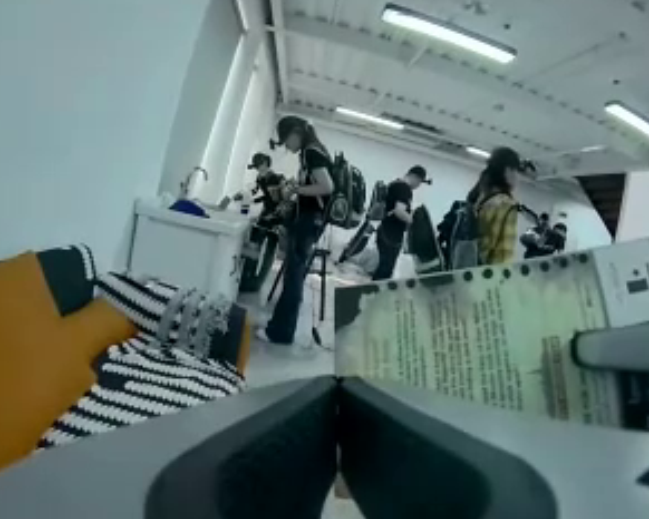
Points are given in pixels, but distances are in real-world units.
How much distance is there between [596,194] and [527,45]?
11.925 ft

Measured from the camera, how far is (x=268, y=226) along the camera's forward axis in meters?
2.459

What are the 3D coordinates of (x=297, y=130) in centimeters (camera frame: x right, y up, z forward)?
(-17.7, 84.7, 210.0)

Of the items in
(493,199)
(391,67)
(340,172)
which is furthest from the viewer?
(391,67)

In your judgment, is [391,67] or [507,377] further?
[391,67]

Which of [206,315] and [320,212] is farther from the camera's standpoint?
[320,212]

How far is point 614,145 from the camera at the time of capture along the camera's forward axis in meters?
3.719

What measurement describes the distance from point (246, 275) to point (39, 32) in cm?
241.8

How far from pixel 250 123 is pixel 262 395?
4.520 m

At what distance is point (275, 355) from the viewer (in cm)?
213.2

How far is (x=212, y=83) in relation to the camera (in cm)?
261.0

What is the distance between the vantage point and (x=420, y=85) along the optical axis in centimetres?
404.4

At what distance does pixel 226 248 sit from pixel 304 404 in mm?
1581

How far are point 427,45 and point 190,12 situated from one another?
97.19 inches

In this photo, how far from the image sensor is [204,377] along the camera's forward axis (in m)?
1.002

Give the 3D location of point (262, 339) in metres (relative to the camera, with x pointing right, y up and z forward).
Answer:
(-0.426, -0.557, 2.302)

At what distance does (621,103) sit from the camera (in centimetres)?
243.1

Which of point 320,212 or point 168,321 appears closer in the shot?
point 168,321

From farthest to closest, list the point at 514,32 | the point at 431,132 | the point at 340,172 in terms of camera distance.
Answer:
the point at 431,132 > the point at 514,32 > the point at 340,172

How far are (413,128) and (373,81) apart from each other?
88.2 centimetres

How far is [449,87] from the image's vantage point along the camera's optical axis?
389.7 centimetres

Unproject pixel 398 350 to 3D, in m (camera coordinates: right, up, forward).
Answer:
(0.057, -0.072, 0.261)

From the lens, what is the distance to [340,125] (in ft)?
14.819
